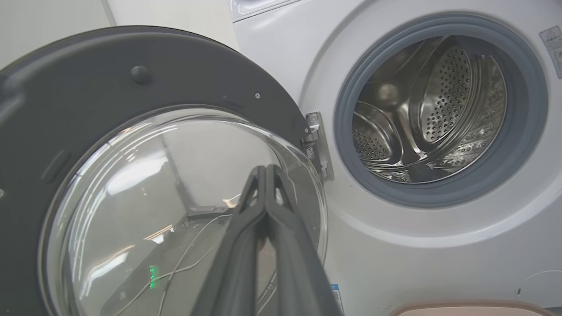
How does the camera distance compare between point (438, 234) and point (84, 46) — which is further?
point (438, 234)

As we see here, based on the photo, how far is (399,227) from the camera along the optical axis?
0.517 m

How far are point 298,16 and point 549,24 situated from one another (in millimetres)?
375

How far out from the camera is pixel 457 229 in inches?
19.41

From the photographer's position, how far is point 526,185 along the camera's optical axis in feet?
1.437

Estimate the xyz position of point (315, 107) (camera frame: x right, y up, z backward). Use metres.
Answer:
(0.062, 0.093, -0.461)

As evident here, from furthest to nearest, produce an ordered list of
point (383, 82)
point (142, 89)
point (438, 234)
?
point (383, 82) > point (438, 234) > point (142, 89)

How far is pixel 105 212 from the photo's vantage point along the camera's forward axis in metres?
0.219

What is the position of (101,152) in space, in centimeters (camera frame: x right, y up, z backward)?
(-16.0, 0.5, -21.8)

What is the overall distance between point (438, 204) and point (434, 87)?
42.2 centimetres

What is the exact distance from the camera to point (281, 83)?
1.429ft

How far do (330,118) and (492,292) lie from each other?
512 mm

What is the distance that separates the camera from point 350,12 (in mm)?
381

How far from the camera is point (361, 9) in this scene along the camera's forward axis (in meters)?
0.384

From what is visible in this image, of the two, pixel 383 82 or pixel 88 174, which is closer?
pixel 88 174

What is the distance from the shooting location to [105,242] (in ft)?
0.715

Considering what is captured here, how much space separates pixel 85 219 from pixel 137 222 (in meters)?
0.042

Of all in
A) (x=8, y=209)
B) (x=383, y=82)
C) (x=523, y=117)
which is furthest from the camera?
(x=383, y=82)

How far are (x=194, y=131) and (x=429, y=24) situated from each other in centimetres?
38.5

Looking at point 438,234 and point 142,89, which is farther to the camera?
point 438,234

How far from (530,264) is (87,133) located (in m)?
0.751

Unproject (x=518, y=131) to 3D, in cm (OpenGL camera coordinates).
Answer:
(40.9, 4.6, -41.9)

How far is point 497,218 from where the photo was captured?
46.9 cm
